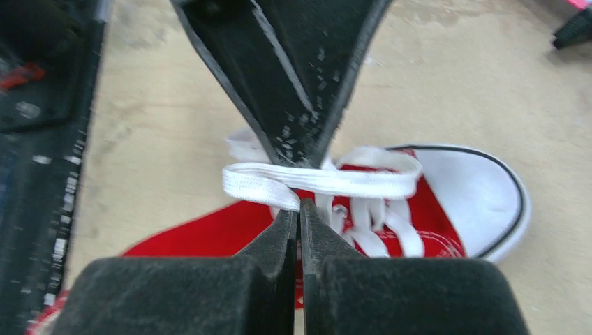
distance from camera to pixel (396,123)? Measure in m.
0.226 m
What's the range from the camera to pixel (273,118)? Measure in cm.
11.2 cm
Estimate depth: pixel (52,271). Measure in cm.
21.5 cm
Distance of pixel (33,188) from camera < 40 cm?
yes
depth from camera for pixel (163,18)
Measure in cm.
31.5 cm
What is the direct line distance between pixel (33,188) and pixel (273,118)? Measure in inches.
9.8 in
